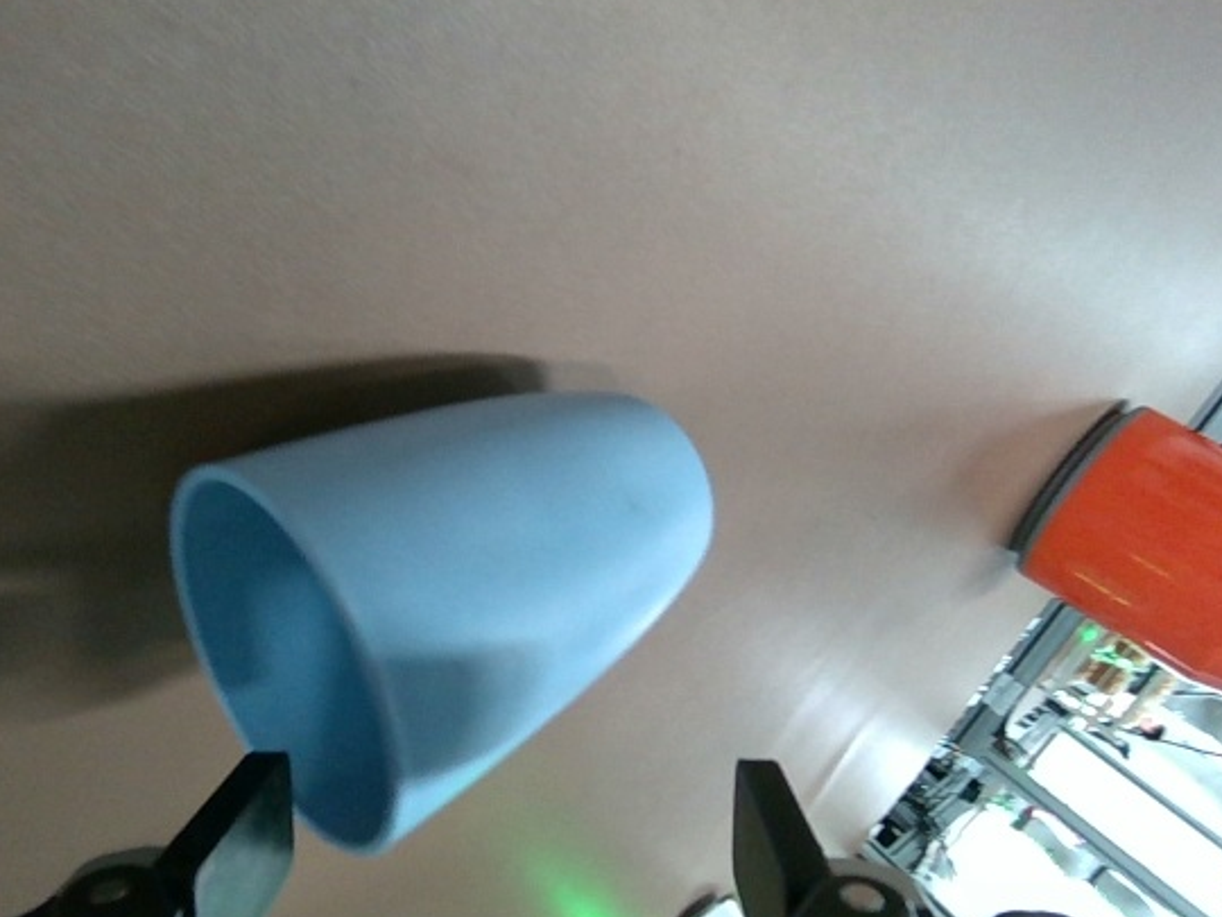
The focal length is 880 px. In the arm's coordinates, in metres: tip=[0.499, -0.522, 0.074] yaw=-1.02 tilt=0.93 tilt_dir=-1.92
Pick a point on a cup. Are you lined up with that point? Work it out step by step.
Cup: pixel (496, 546)
Going straight down, the gripper lands at: (303, 566)
Gap right in the picture ≈ 0.017 m
Gap up in the picture ≈ 0.043 m
Picture right, in the arm's axes = (cos(yaw), sin(yaw)) = (cos(-1.02), sin(-1.02)) = (0.523, -0.852)
Picture up, in the arm's axes = (-sin(yaw), cos(yaw)) = (0.852, 0.523)
Move = gap right · picture right + gap up · picture up = 0.017 · (0.523, -0.852) + 0.043 · (0.852, 0.523) = (0.046, 0.008) m
Target = tip + move = (0.499, -0.522) + (0.046, 0.008) = (0.545, -0.514) m
Distance to move = √(0.046² + 0.008²) = 0.047 m
Lined up (within 0.02 m)? 0.047 ≥ 0.02, so no
